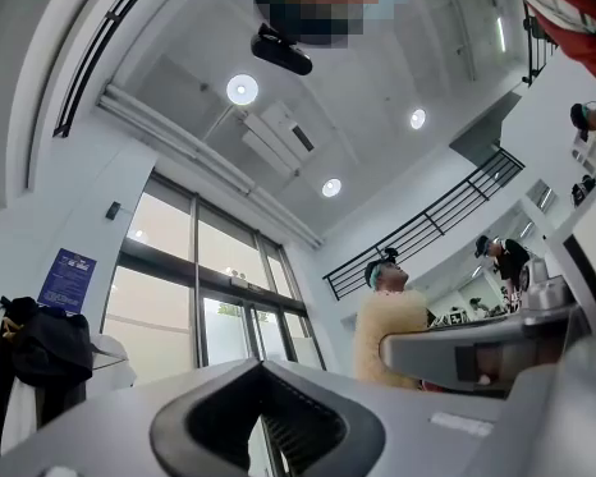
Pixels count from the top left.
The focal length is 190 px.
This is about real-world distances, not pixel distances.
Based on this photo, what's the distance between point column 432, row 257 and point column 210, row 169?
5.0 m
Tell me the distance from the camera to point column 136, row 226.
1.8 m
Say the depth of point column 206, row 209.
3.3 m
